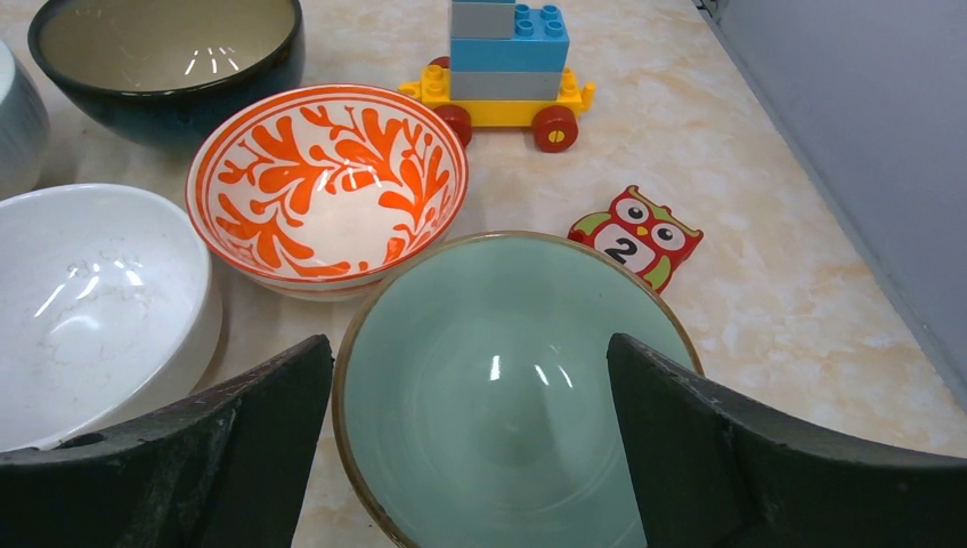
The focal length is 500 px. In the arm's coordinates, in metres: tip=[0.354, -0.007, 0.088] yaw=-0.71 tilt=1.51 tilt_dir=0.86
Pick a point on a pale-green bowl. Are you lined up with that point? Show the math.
Pale-green bowl: at (481, 451)
Where the gripper would land, going straight down: (465, 414)
Error right in the image ≈ 0.007 m
Error up in the image ≈ -0.011 m
Image right, in the arm's axes = (cos(yaw), sin(yaw)) = (cos(-0.71), sin(-0.71)) = (0.758, -0.652)
Image up, in the arm's axes = (-sin(yaw), cos(yaw)) = (0.652, 0.758)
Move = error right × image right + error up × image up = 0.007 × (0.758, -0.652) + (-0.011) × (0.652, 0.758) = (-0.002, -0.013) m
Target = tip + move = (0.354, -0.007) + (-0.002, -0.013) = (0.352, -0.020) m
Distance to move = √((-0.002)² + (-0.013)²) = 0.013 m
Lined up (within 0.02 m)? 0.013 < 0.02, so yes
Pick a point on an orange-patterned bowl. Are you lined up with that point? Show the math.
Orange-patterned bowl: at (327, 185)
Where the gripper would land, going straight down: (465, 414)
Error right in the image ≈ -0.073 m
Error up in the image ≈ 0.118 m
Image right, in the arm's axes = (cos(yaw), sin(yaw)) = (cos(-0.71), sin(-0.71)) = (0.758, -0.652)
Image up, in the arm's axes = (-sin(yaw), cos(yaw)) = (0.652, 0.758)
Move = error right × image right + error up × image up = -0.073 × (0.758, -0.652) + 0.118 × (0.652, 0.758) = (0.022, 0.137) m
Target = tip + move = (0.354, -0.007) + (0.022, 0.137) = (0.376, 0.130) m
Distance to move = √(0.022² + 0.137²) = 0.139 m
Lined up (within 0.02 m)? 0.139 ≥ 0.02, so no
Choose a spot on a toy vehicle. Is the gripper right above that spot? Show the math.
Toy vehicle: at (502, 85)
Where the gripper would land, going straight down: (465, 414)
Error right in the image ≈ 0.016 m
Error up in the image ≈ 0.184 m
Image right, in the arm's axes = (cos(yaw), sin(yaw)) = (cos(-0.71), sin(-0.71)) = (0.758, -0.652)
Image up, in the arm's axes = (-sin(yaw), cos(yaw)) = (0.652, 0.758)
Move = error right × image right + error up × image up = 0.016 × (0.758, -0.652) + 0.184 × (0.652, 0.758) = (0.132, 0.129) m
Target = tip + move = (0.354, -0.007) + (0.132, 0.129) = (0.486, 0.122) m
Distance to move = √(0.132² + 0.129²) = 0.185 m
Lined up (within 0.02 m)? 0.185 ≥ 0.02, so no
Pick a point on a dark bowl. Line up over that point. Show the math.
Dark bowl: at (159, 65)
Where the gripper would land, going straight down: (465, 414)
Error right in the image ≈ -0.178 m
Error up in the image ≈ 0.189 m
Image right, in the arm's axes = (cos(yaw), sin(yaw)) = (cos(-0.71), sin(-0.71)) = (0.758, -0.652)
Image up, in the arm's axes = (-sin(yaw), cos(yaw)) = (0.652, 0.758)
Move = error right × image right + error up × image up = -0.178 × (0.758, -0.652) + 0.189 × (0.652, 0.758) = (-0.012, 0.259) m
Target = tip + move = (0.354, -0.007) + (-0.012, 0.259) = (0.342, 0.252) m
Distance to move = √((-0.012)² + 0.259²) = 0.259 m
Lined up before moving (within 0.02 m)? 0.259 ≥ 0.02, so no
